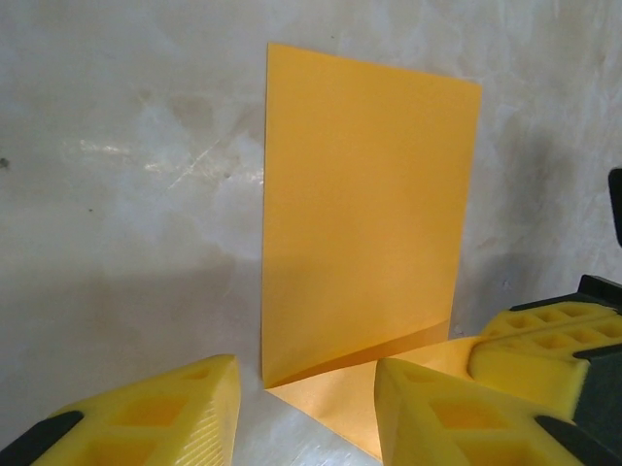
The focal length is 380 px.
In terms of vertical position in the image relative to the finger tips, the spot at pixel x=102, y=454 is further down.
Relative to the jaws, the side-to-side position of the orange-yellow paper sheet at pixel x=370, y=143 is 2.0 cm right.
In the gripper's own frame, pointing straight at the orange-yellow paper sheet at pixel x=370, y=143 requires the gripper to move up.
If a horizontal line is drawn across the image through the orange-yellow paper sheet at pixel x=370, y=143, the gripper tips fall below it.
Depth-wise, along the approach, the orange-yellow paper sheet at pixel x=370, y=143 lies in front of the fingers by 5.4 cm.
